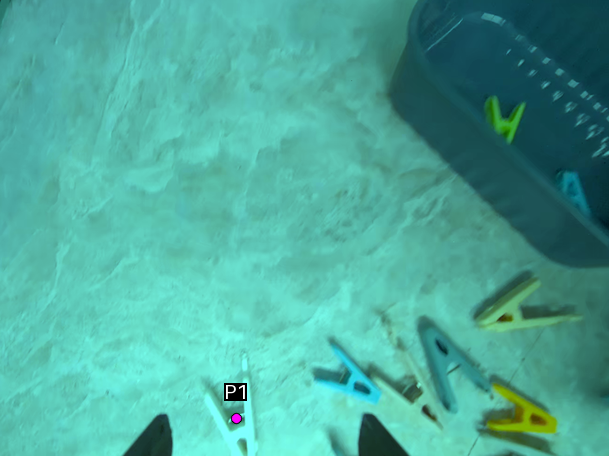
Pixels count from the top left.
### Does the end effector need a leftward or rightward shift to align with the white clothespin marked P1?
left

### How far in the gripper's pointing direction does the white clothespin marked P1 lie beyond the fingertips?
9.0 cm

